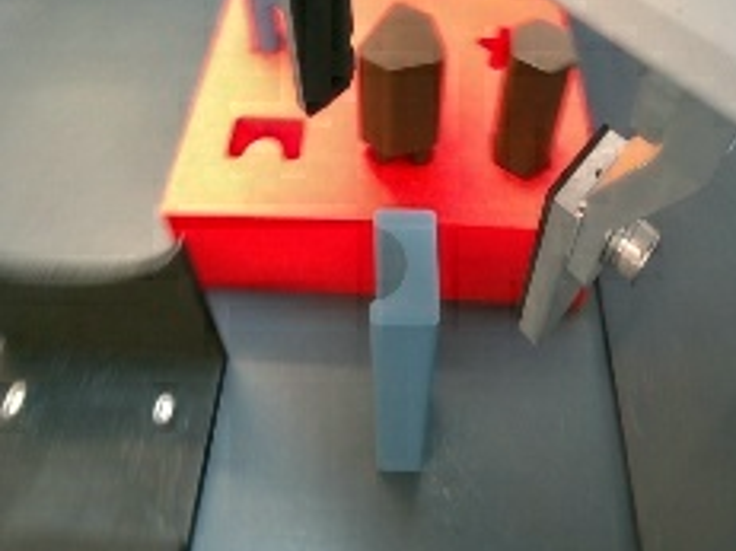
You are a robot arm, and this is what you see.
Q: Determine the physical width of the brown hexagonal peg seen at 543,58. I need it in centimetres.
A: 2.9 cm
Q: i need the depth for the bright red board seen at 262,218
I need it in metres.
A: 0.251 m
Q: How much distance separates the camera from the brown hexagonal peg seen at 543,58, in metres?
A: 0.230 m
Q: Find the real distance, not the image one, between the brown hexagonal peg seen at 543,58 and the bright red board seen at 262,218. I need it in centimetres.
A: 14.8 cm
